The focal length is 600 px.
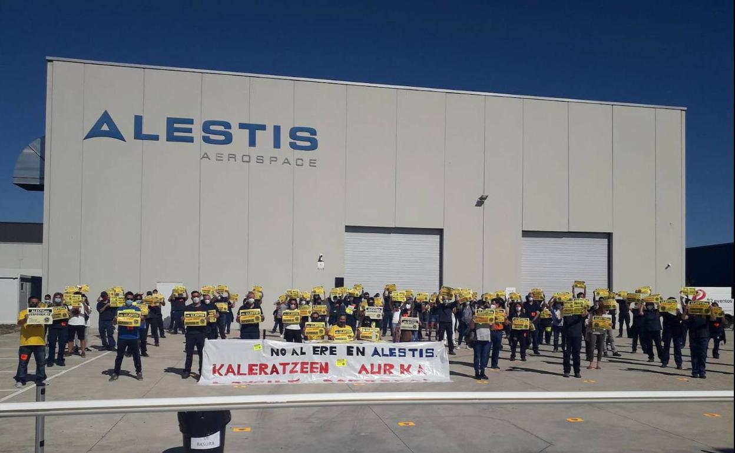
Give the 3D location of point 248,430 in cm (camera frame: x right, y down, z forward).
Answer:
(-138, 235, 695)

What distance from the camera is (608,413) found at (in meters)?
5.68

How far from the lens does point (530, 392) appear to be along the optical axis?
3.92 m

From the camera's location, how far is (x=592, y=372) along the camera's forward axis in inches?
596

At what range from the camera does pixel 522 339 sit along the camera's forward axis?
55.7ft

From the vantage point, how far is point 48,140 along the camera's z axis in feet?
87.2

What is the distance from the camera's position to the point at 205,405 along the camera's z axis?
3.65 m

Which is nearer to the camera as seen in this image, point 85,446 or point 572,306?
point 85,446

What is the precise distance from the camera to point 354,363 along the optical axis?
13375 millimetres

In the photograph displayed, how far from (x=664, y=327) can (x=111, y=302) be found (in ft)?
50.8

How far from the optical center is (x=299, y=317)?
50.1ft

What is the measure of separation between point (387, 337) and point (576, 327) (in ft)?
34.7

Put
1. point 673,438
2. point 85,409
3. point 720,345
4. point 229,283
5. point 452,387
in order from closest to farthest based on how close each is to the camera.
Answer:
point 85,409 < point 673,438 < point 452,387 < point 720,345 < point 229,283

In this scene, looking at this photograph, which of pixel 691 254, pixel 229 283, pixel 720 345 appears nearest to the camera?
pixel 720 345

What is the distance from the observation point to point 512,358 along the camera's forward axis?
17.0m

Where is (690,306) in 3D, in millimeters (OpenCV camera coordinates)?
(7684, 1912, 14336)

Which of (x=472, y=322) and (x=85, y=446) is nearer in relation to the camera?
(x=85, y=446)

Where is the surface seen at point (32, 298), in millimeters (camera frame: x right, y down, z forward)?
(-7418, 1598, 13352)

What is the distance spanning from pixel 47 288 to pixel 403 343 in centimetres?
1900

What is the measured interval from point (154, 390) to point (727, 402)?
35.8 ft

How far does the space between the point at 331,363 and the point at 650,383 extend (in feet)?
23.7

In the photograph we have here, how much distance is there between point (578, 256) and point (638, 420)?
1065 inches

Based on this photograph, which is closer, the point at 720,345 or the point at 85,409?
the point at 85,409
